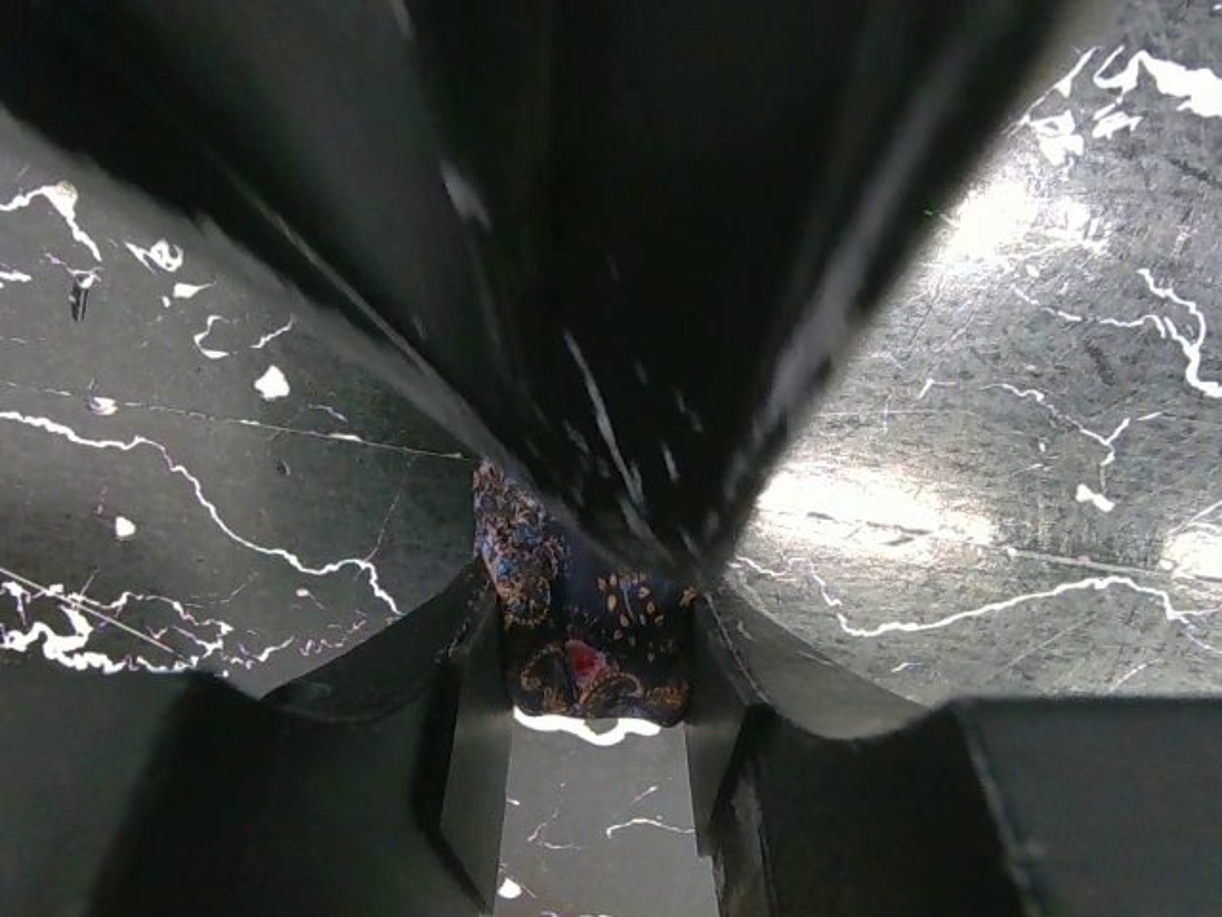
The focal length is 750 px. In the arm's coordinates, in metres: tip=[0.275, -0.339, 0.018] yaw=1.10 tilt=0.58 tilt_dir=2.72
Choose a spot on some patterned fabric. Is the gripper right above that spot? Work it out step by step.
Patterned fabric: at (596, 635)
Spot straight below the gripper: (604, 562)
Gap right in the picture ≈ 0.000 m
Gap up in the picture ≈ 0.004 m
Picture right, in the arm's axes = (cos(yaw), sin(yaw)) = (cos(1.10), sin(1.10)) = (0.454, 0.891)
Picture up, in the arm's axes = (-sin(yaw), cos(yaw)) = (-0.891, 0.454)
Move = gap right · picture right + gap up · picture up = 0.000 · (0.454, 0.891) + 0.004 · (-0.891, 0.454) = (-0.004, 0.002) m
Goal = tip + move = (0.275, -0.339) + (-0.004, 0.002) = (0.271, -0.337) m
Length of the move = √((-0.004)² + 0.002²) = 0.004 m
Lined up (within 0.02 m)? 0.004 < 0.02, so yes
